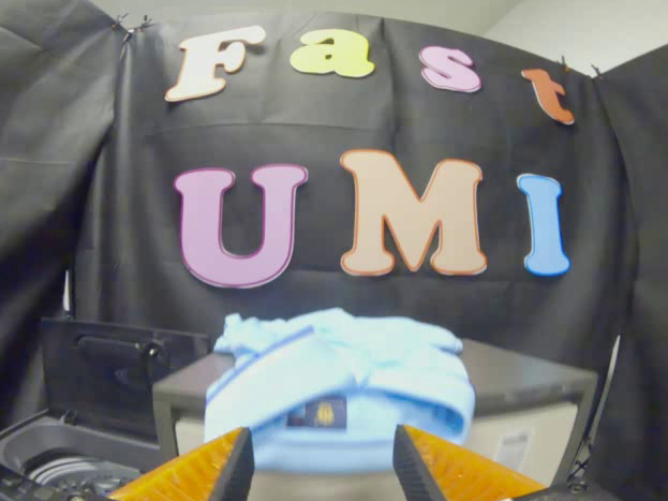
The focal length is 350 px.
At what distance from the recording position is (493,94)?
82.5 cm

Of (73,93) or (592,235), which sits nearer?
(73,93)

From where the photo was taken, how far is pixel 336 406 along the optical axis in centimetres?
19.5

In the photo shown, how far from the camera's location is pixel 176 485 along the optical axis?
78 mm

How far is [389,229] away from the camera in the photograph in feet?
2.339

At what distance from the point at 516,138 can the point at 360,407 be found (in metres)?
0.890

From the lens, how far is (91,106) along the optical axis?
670 mm

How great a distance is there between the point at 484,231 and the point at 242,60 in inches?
30.62

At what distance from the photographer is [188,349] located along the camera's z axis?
484 millimetres

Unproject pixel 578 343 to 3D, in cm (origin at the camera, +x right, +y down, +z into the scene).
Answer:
(65.5, 26.2, 73.8)

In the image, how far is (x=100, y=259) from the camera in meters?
0.677

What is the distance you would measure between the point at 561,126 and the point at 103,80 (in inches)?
51.83

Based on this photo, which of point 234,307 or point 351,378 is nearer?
point 351,378

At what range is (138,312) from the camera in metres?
0.701

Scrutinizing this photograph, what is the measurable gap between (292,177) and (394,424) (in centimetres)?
61.9

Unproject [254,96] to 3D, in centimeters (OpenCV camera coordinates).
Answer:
(-18.5, -43.2, 75.8)

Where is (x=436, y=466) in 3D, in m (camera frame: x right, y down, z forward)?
(0.037, 0.085, 0.097)

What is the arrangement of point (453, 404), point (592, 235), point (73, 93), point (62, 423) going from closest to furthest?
1. point (453, 404)
2. point (62, 423)
3. point (73, 93)
4. point (592, 235)

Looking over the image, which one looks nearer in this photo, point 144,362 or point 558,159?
point 144,362

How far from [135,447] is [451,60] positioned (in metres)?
1.268

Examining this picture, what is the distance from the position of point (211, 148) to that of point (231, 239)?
248 millimetres

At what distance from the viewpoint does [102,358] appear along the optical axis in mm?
462

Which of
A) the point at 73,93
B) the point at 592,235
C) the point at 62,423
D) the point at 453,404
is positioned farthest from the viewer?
the point at 592,235
